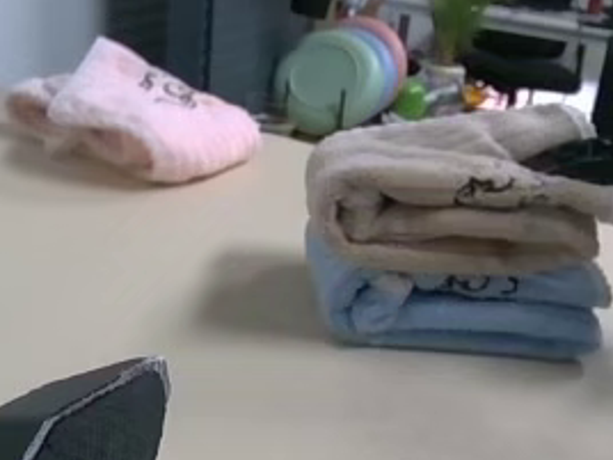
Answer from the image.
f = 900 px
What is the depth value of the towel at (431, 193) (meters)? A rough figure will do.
It's 0.42 meters away.
